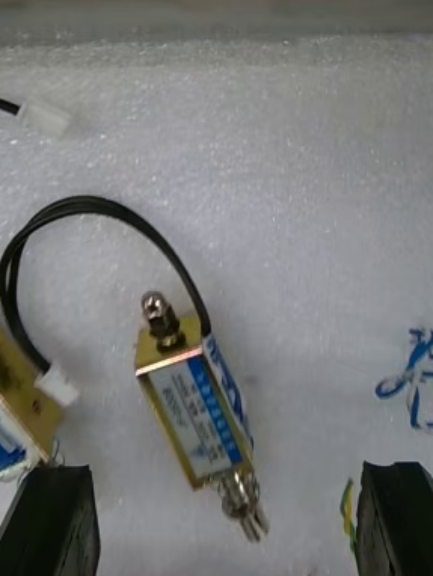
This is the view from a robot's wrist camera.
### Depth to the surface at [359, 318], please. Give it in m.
0.127 metres

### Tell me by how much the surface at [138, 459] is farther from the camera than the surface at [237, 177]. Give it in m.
0.025 metres

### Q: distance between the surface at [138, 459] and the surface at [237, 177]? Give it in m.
0.068 metres

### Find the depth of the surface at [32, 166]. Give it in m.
0.111 metres

